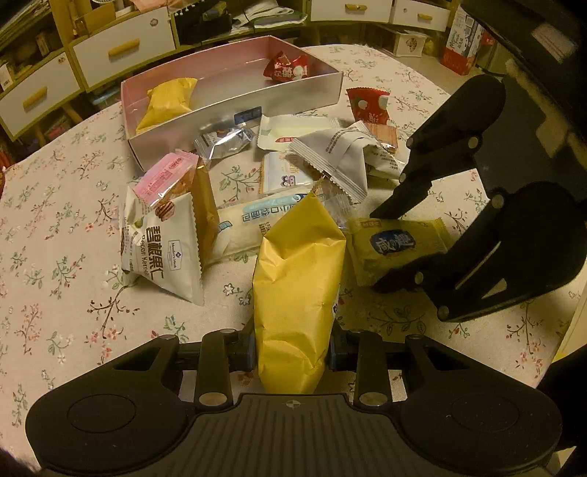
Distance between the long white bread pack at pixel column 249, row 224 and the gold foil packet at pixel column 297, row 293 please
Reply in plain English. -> I get 0.095 m.
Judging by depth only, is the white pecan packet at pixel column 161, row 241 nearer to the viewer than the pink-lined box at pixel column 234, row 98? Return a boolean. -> true
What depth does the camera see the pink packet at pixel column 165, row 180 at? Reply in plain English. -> The pink packet at pixel column 165, row 180 sits about 0.218 m away.
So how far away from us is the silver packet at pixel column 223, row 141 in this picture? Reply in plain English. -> It's about 0.247 m away.
